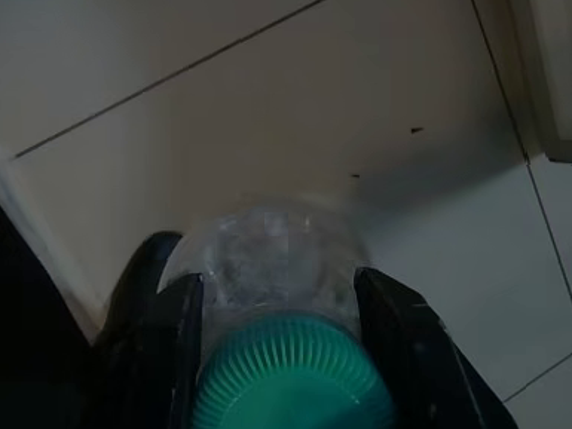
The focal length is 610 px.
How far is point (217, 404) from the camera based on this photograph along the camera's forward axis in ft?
0.25

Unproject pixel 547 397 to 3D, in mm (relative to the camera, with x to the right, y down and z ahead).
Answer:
(367, 258, 871)

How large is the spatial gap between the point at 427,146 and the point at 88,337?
0.46 metres

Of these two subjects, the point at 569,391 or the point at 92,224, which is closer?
the point at 92,224

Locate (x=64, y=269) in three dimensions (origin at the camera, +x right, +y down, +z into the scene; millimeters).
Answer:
(-244, 60, 649)

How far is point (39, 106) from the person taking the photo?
61.8cm

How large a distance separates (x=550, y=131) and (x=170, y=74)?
453mm

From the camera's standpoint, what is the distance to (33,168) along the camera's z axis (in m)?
0.62

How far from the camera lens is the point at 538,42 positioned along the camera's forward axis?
0.69 meters

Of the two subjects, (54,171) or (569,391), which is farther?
(569,391)

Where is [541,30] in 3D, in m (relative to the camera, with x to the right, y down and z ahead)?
(0.271, -0.196, 0.671)

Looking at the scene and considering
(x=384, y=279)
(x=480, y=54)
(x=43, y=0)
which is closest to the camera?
(x=384, y=279)

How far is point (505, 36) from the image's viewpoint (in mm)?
775

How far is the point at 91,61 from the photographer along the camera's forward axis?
2.057 feet

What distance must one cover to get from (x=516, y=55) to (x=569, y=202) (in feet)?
0.71

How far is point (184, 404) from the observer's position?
0.242 ft

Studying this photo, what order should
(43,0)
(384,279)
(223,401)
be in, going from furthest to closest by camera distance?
(43,0) → (384,279) → (223,401)

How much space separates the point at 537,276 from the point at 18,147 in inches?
26.65

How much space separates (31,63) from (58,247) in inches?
7.67

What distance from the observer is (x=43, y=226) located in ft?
2.09

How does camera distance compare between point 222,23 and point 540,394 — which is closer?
point 222,23

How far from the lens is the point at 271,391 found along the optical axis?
0.252 ft

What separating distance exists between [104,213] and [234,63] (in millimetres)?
218
